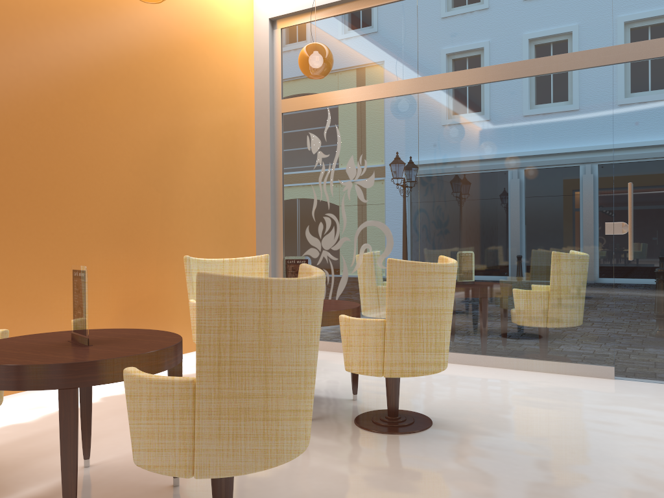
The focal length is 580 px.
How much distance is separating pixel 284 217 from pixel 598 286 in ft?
10.2

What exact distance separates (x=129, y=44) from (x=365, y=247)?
2766 millimetres

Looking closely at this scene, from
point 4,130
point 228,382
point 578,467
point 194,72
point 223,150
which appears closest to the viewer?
point 228,382

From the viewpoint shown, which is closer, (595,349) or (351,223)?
(595,349)

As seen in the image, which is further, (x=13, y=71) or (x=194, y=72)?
(x=194, y=72)

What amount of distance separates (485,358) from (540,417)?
1.49 m

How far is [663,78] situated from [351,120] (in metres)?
2.69

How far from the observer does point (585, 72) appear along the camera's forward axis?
4.65 m

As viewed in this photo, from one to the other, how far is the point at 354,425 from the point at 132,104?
3.17 metres

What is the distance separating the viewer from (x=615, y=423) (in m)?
3.47

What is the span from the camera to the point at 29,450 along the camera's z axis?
3101mm

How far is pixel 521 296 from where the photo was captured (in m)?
4.92

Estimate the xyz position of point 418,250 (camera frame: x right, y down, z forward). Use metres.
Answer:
(0.81, 0.02, 5.38)

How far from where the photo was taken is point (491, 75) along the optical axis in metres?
5.02

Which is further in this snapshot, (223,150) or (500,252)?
(223,150)

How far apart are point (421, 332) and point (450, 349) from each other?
2170mm

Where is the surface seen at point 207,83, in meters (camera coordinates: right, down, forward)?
(-1.20, -1.61, 5.58)

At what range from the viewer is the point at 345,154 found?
5765mm

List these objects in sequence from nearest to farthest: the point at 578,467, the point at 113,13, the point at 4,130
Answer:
the point at 578,467, the point at 4,130, the point at 113,13

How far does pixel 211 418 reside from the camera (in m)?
1.82

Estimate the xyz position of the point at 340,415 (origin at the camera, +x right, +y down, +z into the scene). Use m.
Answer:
(0.05, 1.07, 3.67)

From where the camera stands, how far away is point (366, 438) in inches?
127

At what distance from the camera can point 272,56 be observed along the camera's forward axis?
20.2 feet
